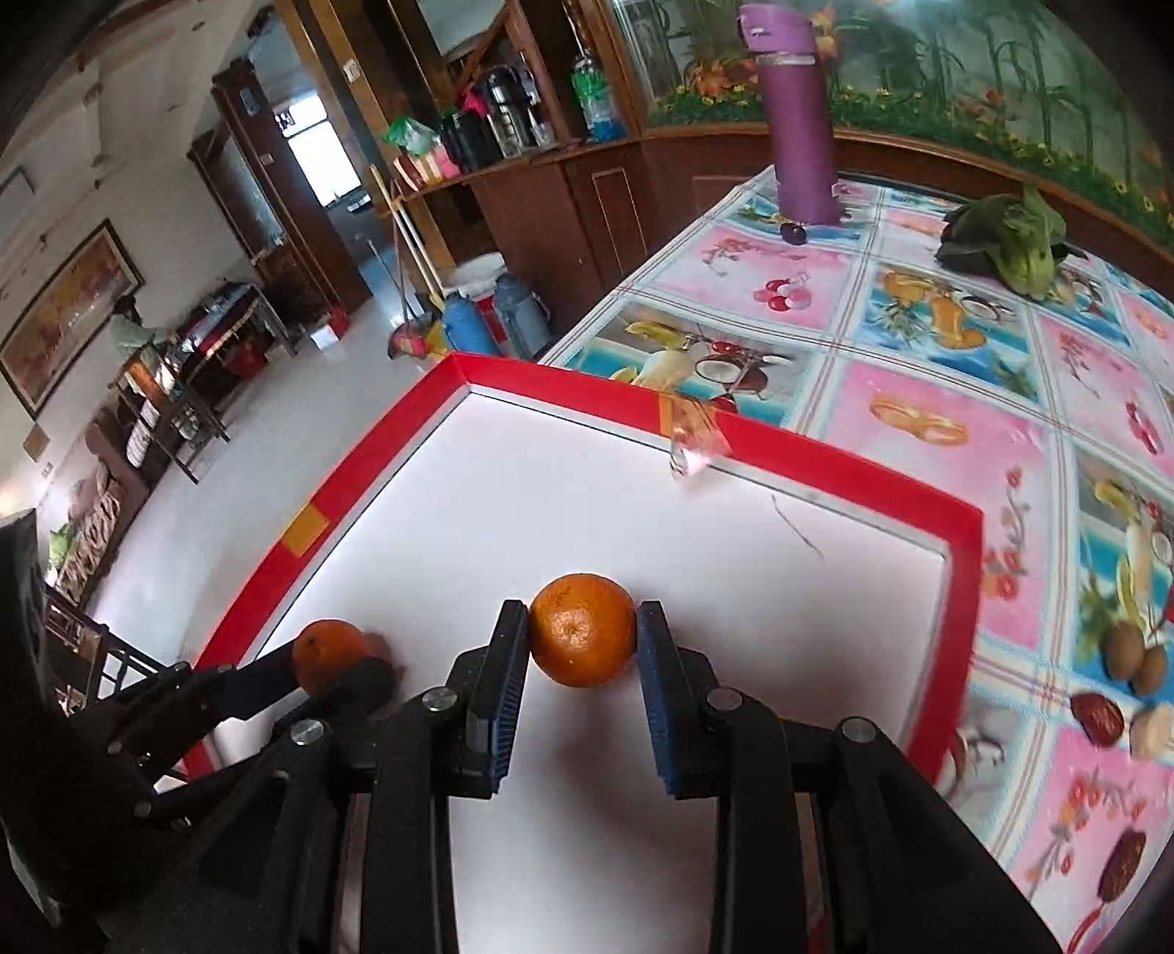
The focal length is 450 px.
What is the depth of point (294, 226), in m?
2.36
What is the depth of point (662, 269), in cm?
29.7
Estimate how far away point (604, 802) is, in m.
0.11
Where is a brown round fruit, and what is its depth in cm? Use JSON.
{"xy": [580, 617], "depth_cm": 11.5}
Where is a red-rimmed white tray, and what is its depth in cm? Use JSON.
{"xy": [503, 478], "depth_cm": 20.5}
